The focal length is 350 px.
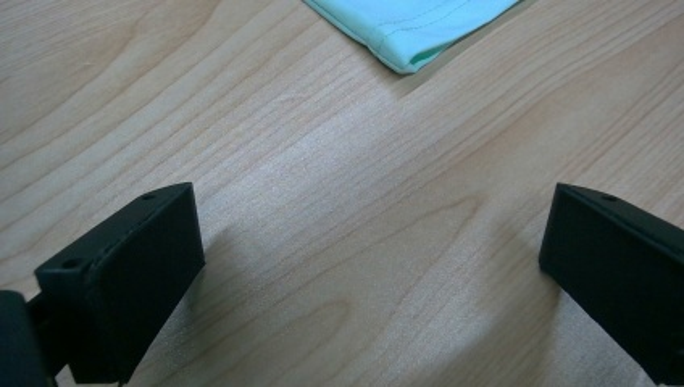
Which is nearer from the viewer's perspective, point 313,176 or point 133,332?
point 133,332

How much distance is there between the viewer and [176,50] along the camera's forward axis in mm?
127

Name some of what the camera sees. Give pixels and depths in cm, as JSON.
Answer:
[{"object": "cloth", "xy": [412, 26], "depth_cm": 12.3}]

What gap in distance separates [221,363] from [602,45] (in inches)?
6.46

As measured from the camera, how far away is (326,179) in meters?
0.11

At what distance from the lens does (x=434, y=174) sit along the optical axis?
106 millimetres

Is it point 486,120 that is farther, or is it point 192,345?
point 486,120

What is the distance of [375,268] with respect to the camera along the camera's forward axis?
0.311 ft

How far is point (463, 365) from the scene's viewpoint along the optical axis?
0.09 metres

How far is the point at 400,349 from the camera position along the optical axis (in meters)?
0.09

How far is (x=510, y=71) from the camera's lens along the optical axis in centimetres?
12.3

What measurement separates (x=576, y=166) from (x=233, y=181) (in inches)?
4.16

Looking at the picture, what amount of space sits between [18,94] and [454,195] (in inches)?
5.84

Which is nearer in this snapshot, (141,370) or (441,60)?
(141,370)

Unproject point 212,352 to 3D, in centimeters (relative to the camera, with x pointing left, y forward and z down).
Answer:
(3.2, 8.6, 3.9)

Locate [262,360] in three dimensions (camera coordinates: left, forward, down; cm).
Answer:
(2.0, 8.6, 4.1)

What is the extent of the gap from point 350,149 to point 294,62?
4.1 centimetres

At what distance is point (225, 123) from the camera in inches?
4.48
